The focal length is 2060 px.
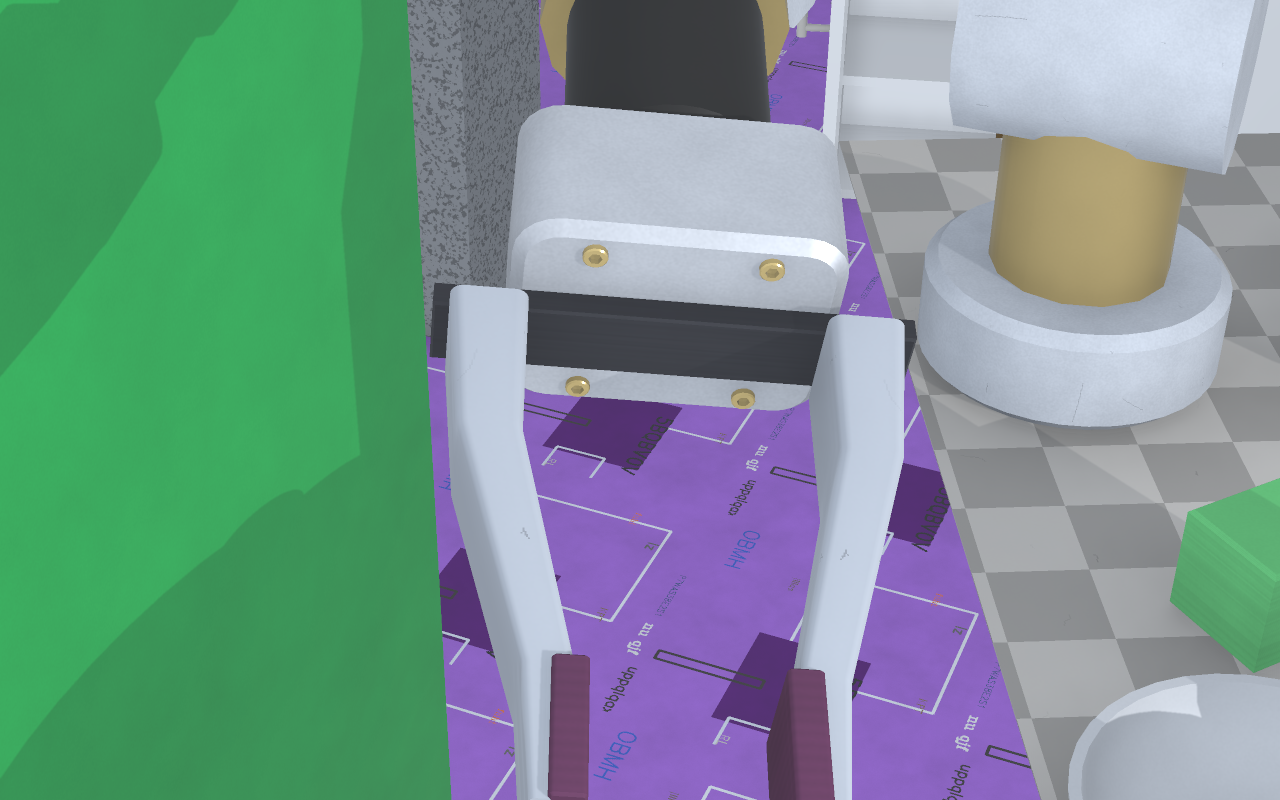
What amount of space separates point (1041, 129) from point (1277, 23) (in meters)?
1.890

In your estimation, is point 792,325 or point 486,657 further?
point 486,657

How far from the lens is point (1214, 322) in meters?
0.635

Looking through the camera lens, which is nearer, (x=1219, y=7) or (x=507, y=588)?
(x=507, y=588)

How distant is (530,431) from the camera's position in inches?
86.82

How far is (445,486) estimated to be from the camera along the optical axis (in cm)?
212.2

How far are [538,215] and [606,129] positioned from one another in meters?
0.028

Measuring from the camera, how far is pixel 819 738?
33.0 cm

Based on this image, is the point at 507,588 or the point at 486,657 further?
the point at 486,657

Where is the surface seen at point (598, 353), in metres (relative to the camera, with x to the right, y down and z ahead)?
(-0.008, -0.009, 0.403)

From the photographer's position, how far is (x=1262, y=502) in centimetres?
55.5

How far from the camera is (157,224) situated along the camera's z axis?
2.083 feet

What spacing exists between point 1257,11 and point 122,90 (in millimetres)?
329

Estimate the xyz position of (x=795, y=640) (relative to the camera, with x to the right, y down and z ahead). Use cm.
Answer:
(14.6, 22.6, 193.0)

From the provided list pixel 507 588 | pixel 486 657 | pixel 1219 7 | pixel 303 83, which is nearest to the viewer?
pixel 507 588

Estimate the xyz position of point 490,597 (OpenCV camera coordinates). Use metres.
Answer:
(-0.026, 0.034, 0.356)

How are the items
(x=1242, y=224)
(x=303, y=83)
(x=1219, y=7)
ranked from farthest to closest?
(x=1242, y=224), (x=303, y=83), (x=1219, y=7)

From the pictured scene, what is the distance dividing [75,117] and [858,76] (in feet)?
6.672

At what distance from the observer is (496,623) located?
0.354 metres

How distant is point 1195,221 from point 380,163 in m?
0.301

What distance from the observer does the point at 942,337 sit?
651 mm

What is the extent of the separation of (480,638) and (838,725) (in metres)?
1.612

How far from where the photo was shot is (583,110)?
0.410 m
